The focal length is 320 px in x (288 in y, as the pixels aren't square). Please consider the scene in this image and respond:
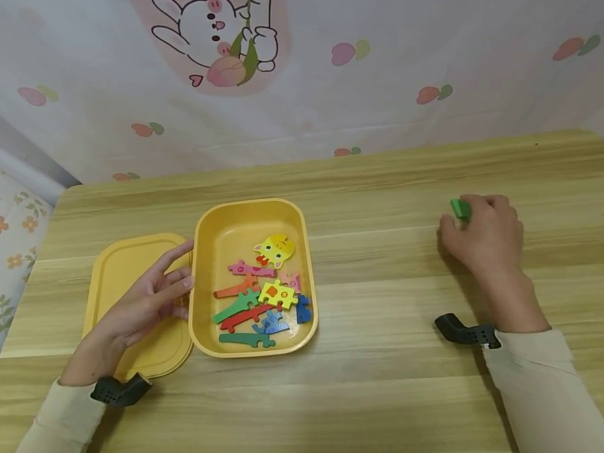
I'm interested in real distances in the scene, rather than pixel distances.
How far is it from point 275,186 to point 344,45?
10.08 inches

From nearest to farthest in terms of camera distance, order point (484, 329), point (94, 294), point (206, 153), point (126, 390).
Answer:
point (126, 390), point (484, 329), point (94, 294), point (206, 153)

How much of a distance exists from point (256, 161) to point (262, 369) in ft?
1.281

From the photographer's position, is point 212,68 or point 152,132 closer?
point 212,68

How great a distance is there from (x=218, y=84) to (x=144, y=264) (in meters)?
0.325

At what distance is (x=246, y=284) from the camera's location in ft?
1.508

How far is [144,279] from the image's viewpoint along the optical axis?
399mm

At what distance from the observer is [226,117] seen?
19.15 inches

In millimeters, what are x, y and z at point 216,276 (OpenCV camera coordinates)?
(-134, 86, 479)

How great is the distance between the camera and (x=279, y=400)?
39.5 cm

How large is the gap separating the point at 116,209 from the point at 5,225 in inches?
6.45

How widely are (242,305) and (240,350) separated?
65 mm

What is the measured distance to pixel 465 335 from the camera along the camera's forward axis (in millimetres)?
393

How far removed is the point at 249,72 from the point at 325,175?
0.764ft

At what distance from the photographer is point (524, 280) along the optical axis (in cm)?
39.2

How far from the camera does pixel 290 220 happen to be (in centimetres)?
50.6

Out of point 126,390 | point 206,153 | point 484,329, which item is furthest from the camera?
point 206,153

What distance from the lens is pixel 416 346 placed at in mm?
425

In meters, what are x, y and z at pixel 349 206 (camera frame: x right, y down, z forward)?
(0.079, -0.037, 0.543)

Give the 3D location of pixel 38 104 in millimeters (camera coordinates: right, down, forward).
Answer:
(-374, -192, 411)

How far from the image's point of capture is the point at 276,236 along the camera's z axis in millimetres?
504

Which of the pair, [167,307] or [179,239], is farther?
[179,239]

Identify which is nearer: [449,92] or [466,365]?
[466,365]
